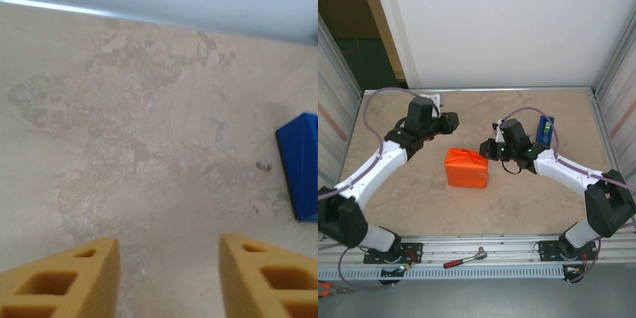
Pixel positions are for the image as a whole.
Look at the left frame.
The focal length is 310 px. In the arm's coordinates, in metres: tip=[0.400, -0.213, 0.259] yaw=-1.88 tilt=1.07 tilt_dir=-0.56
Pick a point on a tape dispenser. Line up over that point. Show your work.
Tape dispenser: pixel (313, 169)
Where the gripper would land: (57, 299)
Error right in the picture ~ 0.310 m
Error up in the picture ~ 0.172 m
Picture right, in the arm's axes = (cos(yaw), sin(yaw)) = (cos(-1.88), sin(-1.88)) = (-0.304, -0.953)
Picture up, in the arm's axes = (-sin(yaw), cos(yaw)) = (0.953, -0.304)
Move = error right * picture right + error up * picture up = 0.310 * (-0.304, -0.953) + 0.172 * (0.953, -0.304) = (0.070, -0.348) m
Target = tip + move = (0.400, -0.213) + (0.070, -0.348) = (0.470, -0.561) m
Distance to move = sqrt(0.070**2 + (-0.348)**2) = 0.355 m
Already lined up (within 0.02 m)? 0.355 >= 0.02, so no
